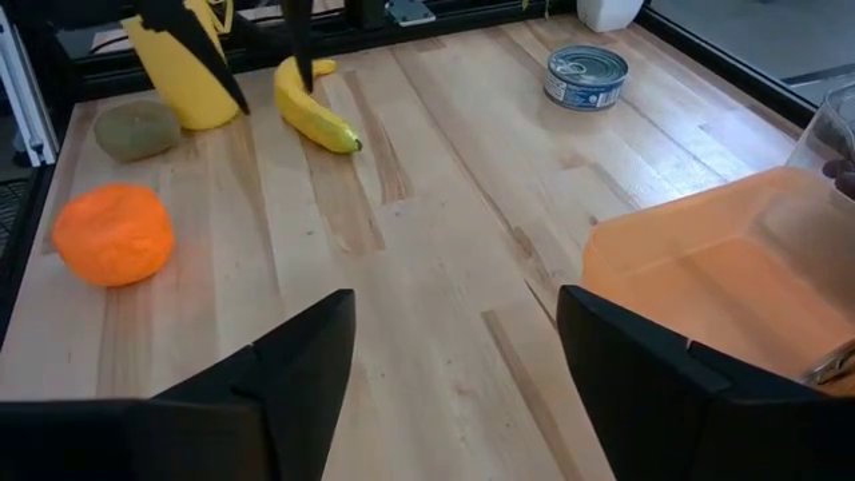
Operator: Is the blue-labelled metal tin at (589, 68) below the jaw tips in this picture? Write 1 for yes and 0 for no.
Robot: 0
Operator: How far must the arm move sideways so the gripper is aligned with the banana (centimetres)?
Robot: left: 11.0 cm
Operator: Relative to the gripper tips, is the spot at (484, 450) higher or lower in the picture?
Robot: lower
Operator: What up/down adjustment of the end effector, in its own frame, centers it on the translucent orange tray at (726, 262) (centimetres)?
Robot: down: 8.1 cm
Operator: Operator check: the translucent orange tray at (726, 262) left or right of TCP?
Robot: right
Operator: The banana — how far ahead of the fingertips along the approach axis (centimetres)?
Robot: approximately 33.2 cm
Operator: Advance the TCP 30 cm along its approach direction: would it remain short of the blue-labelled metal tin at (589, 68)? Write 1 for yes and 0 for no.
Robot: 1
